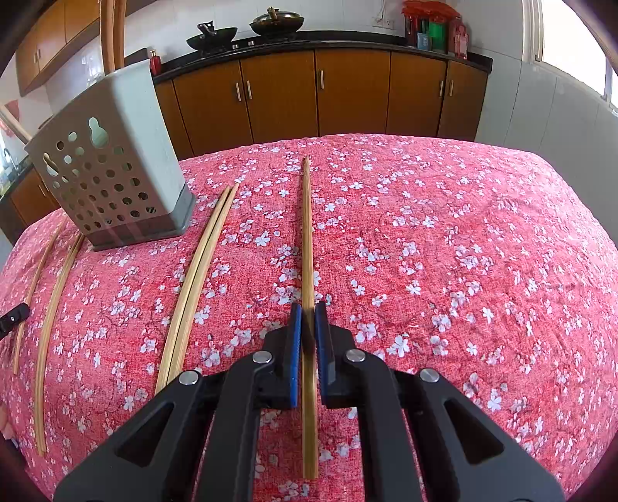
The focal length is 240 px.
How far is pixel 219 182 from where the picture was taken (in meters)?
0.22

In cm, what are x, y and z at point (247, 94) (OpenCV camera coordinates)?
(-30.3, -78.4, 97.7)

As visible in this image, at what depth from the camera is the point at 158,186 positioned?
5.54 inches

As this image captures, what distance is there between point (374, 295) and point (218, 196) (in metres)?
0.16

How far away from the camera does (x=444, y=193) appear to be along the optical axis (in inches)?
7.50

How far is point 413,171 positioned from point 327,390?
216 mm

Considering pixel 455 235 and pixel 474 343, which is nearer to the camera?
pixel 474 343

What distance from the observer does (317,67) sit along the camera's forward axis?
91.1 centimetres

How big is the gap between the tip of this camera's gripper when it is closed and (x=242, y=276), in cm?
4.8

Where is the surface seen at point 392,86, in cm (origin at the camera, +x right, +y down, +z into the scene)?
(45.1, -88.4, 99.8)

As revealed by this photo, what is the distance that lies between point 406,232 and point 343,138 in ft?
0.53

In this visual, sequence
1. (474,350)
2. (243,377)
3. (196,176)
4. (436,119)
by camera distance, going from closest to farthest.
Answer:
(243,377), (474,350), (196,176), (436,119)

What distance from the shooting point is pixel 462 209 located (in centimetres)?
17.6

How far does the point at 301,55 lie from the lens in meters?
0.86

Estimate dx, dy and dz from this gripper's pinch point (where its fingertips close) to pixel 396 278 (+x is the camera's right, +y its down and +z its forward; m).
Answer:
(0.052, -0.020, 0.007)

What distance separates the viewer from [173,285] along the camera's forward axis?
0.458 ft

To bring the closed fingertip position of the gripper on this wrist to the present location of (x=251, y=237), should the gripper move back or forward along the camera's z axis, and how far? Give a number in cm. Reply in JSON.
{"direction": "forward", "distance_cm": 3.6}

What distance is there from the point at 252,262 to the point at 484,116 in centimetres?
175.9

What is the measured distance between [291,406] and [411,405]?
0.130 ft

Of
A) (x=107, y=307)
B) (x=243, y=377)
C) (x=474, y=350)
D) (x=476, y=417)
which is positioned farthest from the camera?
(x=107, y=307)

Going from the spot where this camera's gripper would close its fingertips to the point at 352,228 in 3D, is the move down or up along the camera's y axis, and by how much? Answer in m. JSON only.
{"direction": "up", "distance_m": 0.053}

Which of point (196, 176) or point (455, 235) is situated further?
point (196, 176)

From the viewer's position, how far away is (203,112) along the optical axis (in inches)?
39.48

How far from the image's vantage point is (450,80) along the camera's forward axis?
0.94m

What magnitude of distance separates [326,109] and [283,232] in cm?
119.1

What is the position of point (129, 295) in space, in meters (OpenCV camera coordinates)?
(-0.129, 0.032, 0.134)

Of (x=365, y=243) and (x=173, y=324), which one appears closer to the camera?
(x=173, y=324)
